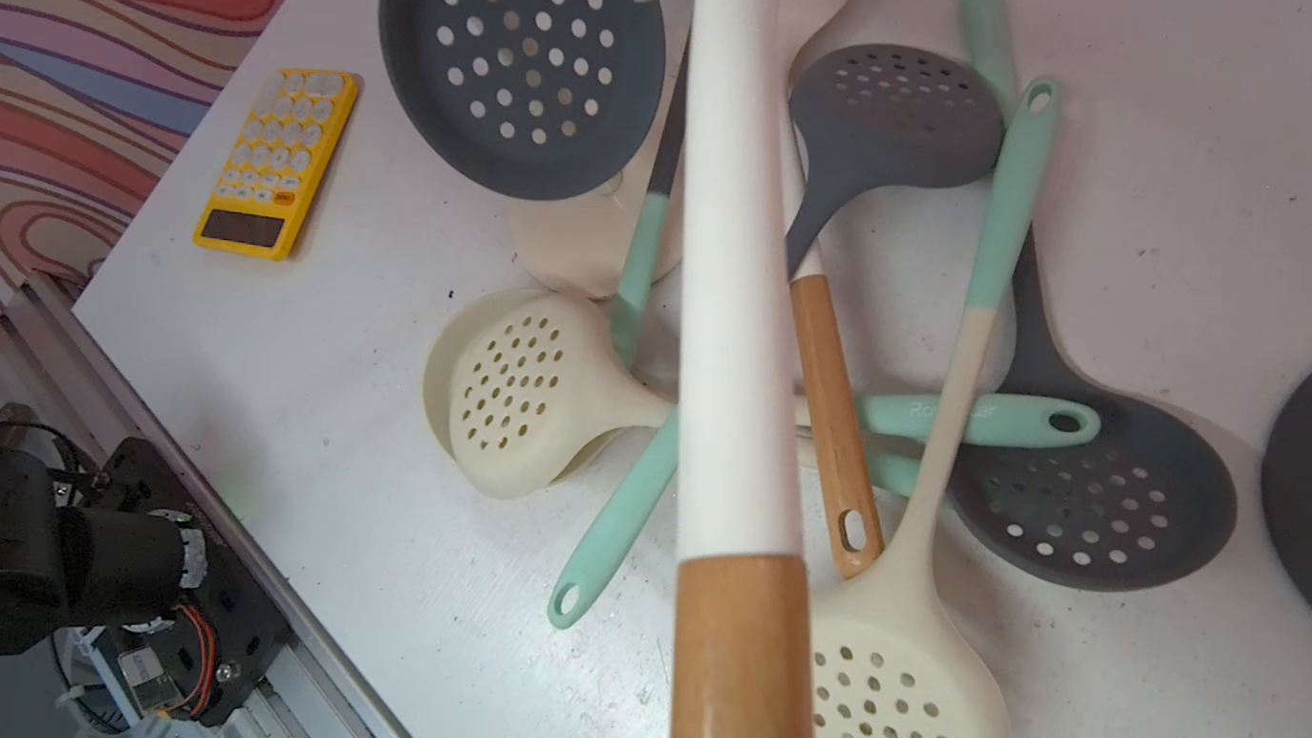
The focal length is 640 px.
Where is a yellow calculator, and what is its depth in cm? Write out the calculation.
Location: (282, 153)
Edge pixels: (238, 252), (316, 69)
Apparent size = sqrt((316 - 238)^2 + (252 - 69)^2) = 199 px
True size: about 13.9 cm
Distance from the camera = focal length * true size / apparent size = 640 * 13.9 / 199 = 44.7 cm
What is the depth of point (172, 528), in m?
0.40
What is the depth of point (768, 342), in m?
0.10
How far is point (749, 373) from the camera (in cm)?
9.5
